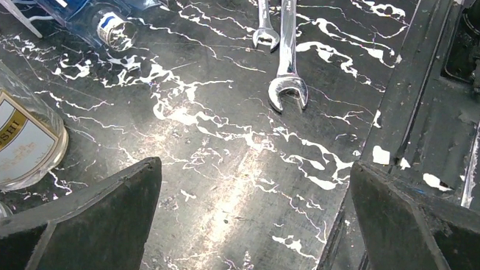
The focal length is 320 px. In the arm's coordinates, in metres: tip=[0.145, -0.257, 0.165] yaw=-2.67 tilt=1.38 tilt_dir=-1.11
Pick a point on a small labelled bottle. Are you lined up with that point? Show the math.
Small labelled bottle: at (11, 135)
Where the gripper would land if lowered straight down: (253, 230)
Gap right in the image ~ -0.188 m
Gap up in the image ~ 0.056 m
Image right, in the arm's axes = (cos(yaw), sin(yaw)) = (cos(-2.67), sin(-2.67)) = (-0.891, -0.454)
Image up, in the arm's axes = (-sin(yaw), cos(yaw)) = (0.454, -0.891)
Move = gap right * image right + gap up * image up = -0.188 * (-0.891, -0.454) + 0.056 * (0.454, -0.891) = (0.193, 0.035) m
Goal = tip + move = (0.145, -0.257) + (0.193, 0.035) = (0.338, -0.222) m
Length of the move = sqrt(0.193**2 + 0.035**2) = 0.196 m
Lined up (within 0.02 m)? 0.196 >= 0.02, so no
